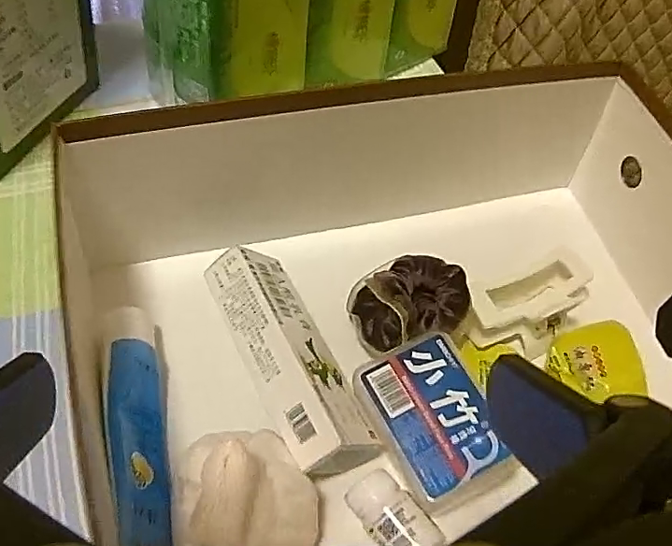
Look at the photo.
The spot at x=97, y=337 sits 34 cm from the camera.
The range from the camera to the spot at x=119, y=329 is 34 cm.
The spot at x=148, y=183 sits 35 cm from the camera.
The spot at x=172, y=198 is at a depth of 36 cm.
Weighing the spot at x=379, y=272 against the spot at x=513, y=384 for camera distance, the nearer is the spot at x=513, y=384.
Along the camera's viewing axis, the spot at x=478, y=375 is 39 cm out.
